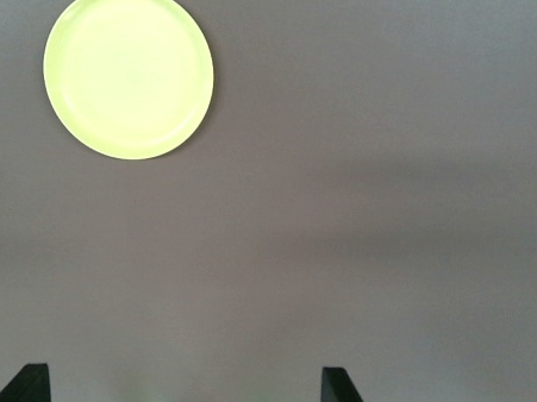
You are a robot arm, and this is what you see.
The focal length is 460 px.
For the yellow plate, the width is 18 centimetres.
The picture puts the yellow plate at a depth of 51 centimetres.
